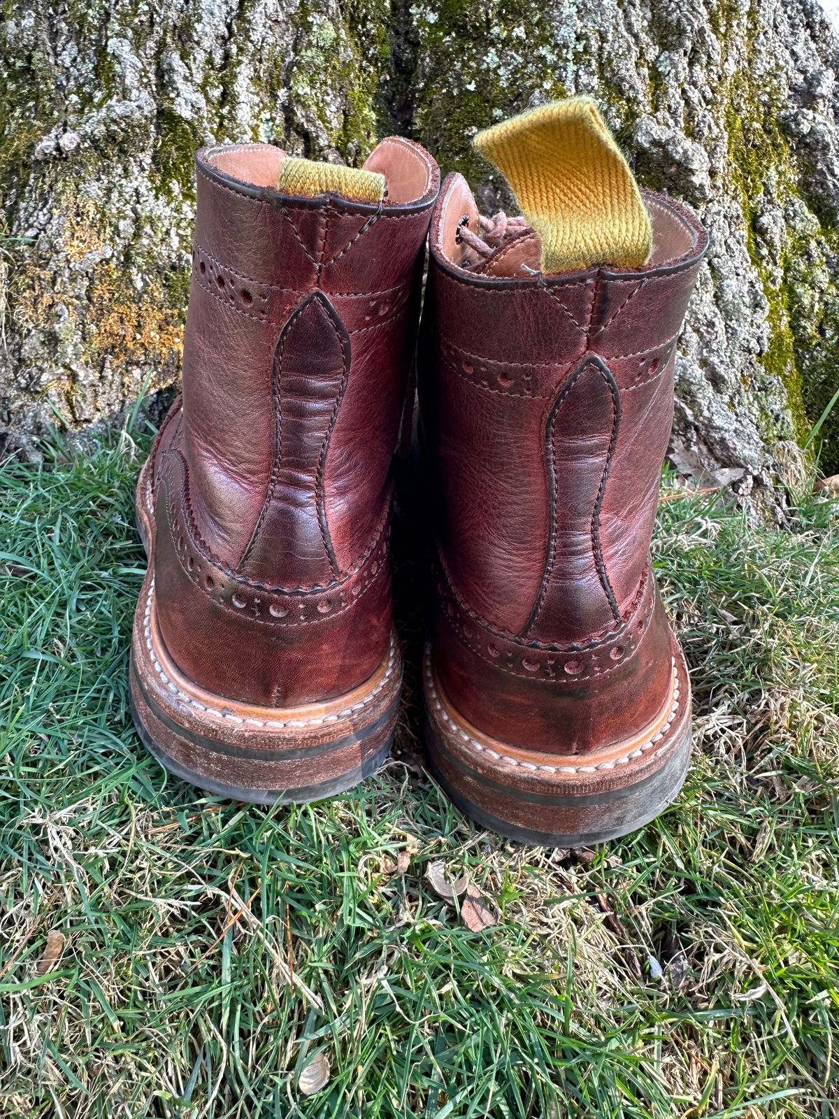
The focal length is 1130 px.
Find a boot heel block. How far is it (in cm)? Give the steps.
Pixel: (254, 730)
Opposite edges: (131, 701), (386, 754)
Size in the image = √((386 - 131)² + (754 - 701)²) = 260 px
Actual size ≈ 7.5 cm
Distance from the camera = focal length × actual size / size in the image = 1130 × 7.5 / 260 = 32.6 cm
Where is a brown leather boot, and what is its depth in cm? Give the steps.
Pixel: (554, 526)
Opposite edges: (514, 184), (559, 845)
Size in the image = √((559 - 514)² + (845 - 184)²) = 663 px
Actual size ≈ 18.1 cm
Distance from the camera = focal length × actual size / size in the image = 1130 × 18.1 / 663 = 30.8 cm
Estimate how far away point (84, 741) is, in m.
0.335
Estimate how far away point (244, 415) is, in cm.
29.5
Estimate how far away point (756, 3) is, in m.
0.461
